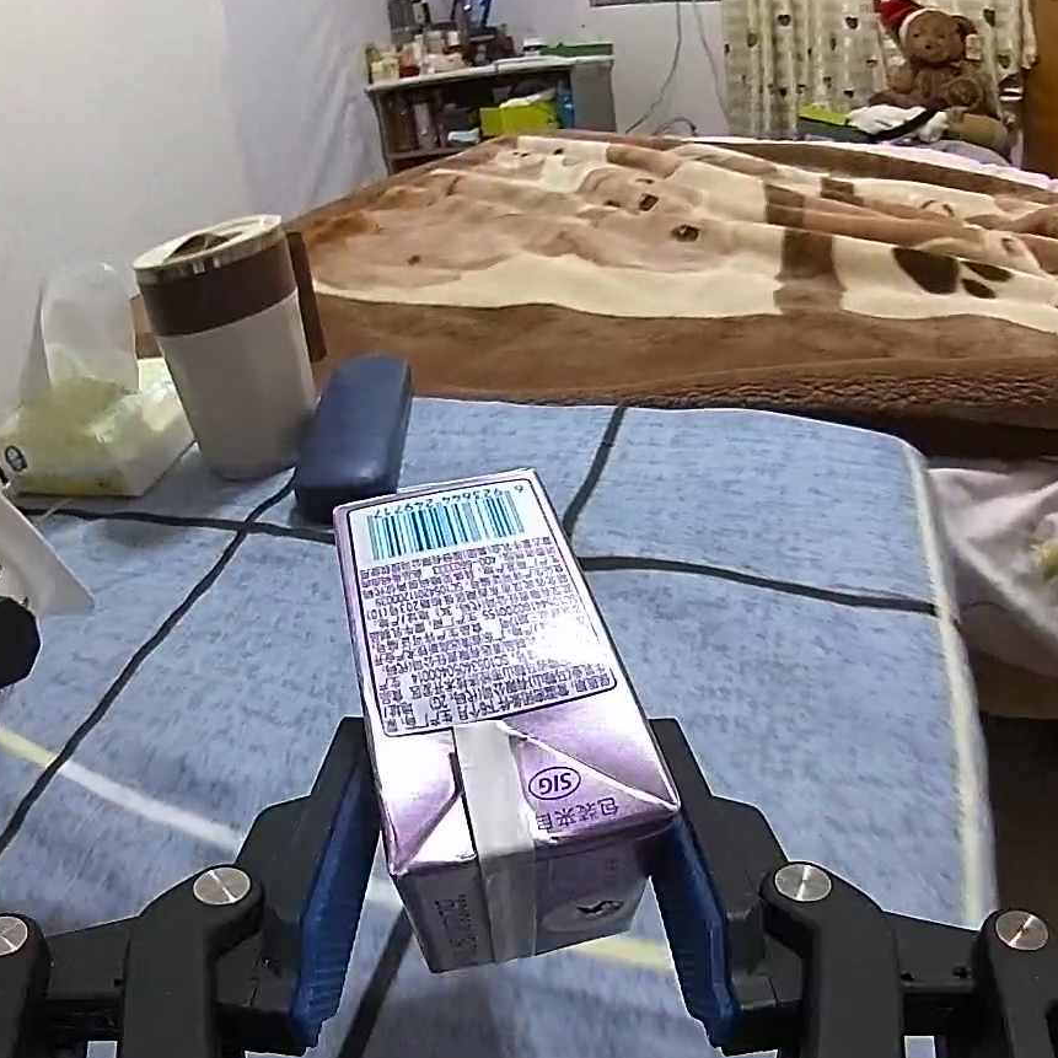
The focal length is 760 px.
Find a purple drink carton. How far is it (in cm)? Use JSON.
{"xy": [527, 790], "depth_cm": 9.3}
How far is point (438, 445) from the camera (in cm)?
40.7
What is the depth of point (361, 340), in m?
0.67
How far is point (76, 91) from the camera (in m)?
1.20
